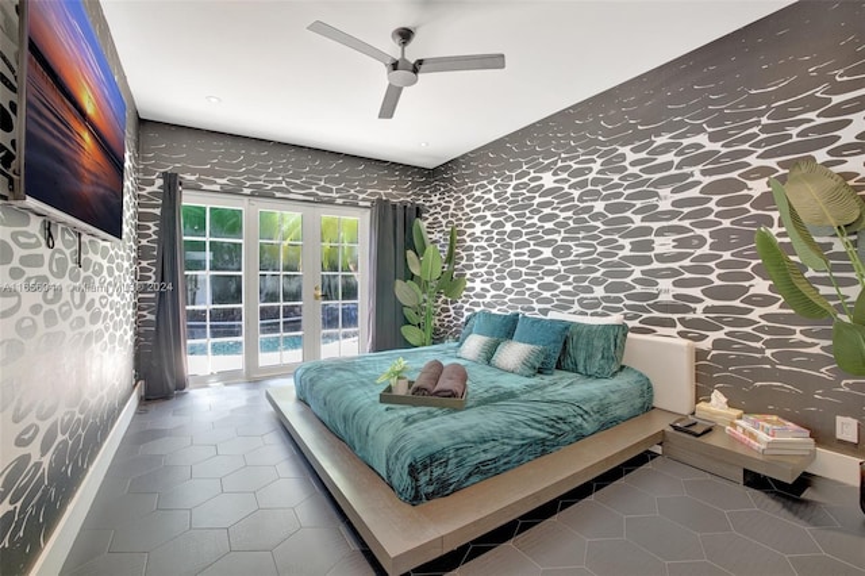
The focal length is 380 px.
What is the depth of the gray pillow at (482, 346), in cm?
335.3
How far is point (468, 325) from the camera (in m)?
3.898
